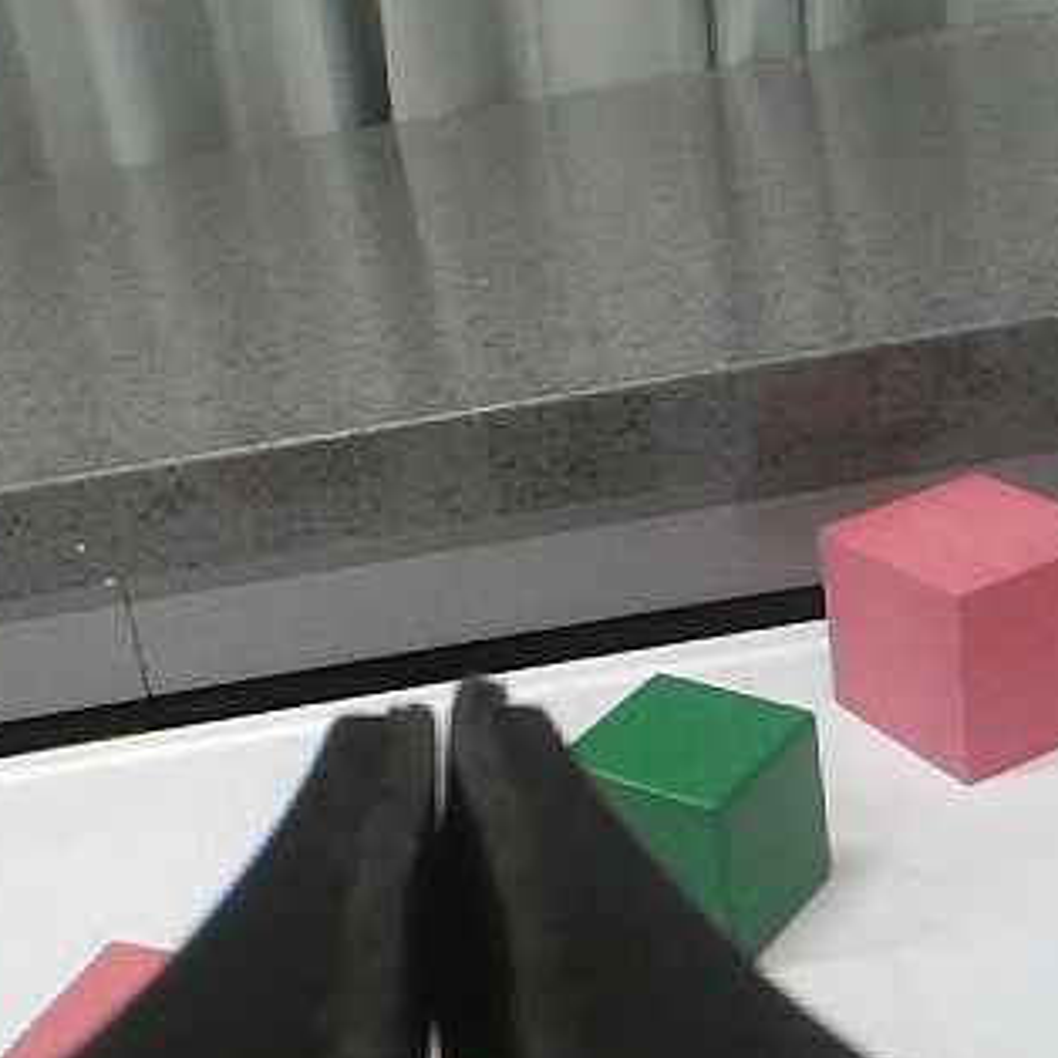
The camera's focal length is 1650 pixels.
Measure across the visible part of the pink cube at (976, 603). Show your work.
True span ≈ 9.2 cm
Opposite edges: (973, 476), (982, 776)
Apparent span = √((982 - 973)² + (776 - 476)²) = 300 px
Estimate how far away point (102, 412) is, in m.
0.595
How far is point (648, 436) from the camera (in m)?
0.538
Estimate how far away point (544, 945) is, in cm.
8.5
